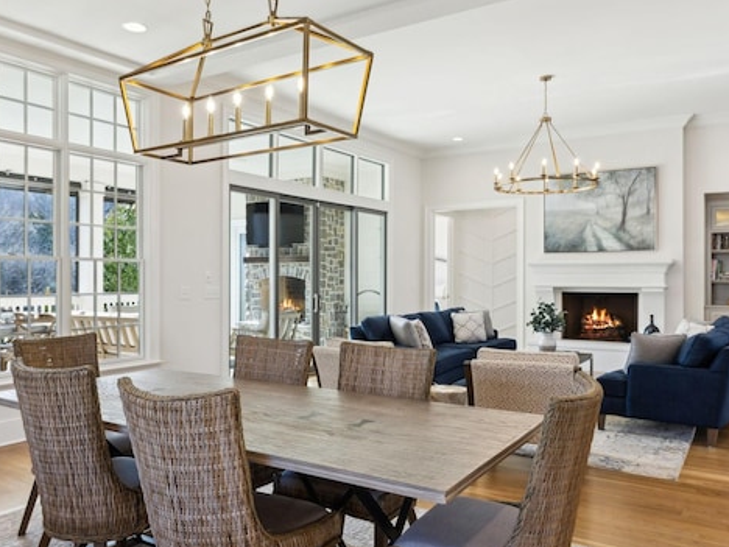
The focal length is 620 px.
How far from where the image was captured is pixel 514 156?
8.51 m

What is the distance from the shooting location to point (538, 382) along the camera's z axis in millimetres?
3751

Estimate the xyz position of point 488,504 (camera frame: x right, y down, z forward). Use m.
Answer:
(0.41, 0.77, 2.07)

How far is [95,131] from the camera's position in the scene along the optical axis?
16.5 ft

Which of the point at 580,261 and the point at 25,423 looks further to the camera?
the point at 580,261

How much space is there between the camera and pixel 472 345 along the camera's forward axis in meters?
6.82

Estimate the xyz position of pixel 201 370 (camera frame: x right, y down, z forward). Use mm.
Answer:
(-1516, 900, 5734)

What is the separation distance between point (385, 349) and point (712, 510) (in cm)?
202

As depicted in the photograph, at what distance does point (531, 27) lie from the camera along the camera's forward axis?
4688 mm

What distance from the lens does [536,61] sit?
17.8 ft

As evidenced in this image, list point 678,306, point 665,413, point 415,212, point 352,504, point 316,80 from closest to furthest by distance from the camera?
1. point 352,504
2. point 665,413
3. point 316,80
4. point 678,306
5. point 415,212

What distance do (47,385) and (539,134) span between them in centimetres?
721

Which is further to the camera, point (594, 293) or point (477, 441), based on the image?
point (594, 293)

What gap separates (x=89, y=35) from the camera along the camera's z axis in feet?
14.9

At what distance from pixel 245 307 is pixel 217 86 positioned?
2187 millimetres

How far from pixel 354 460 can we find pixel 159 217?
414 centimetres

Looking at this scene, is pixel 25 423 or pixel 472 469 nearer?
pixel 472 469

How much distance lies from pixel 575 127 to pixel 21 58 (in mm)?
6124

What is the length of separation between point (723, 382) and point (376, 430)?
3366 mm

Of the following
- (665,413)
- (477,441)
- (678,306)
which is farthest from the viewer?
(678,306)

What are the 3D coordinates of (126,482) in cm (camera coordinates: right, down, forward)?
(-89, 78, 230)

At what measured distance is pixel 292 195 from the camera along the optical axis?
272 inches

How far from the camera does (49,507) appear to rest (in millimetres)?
2122
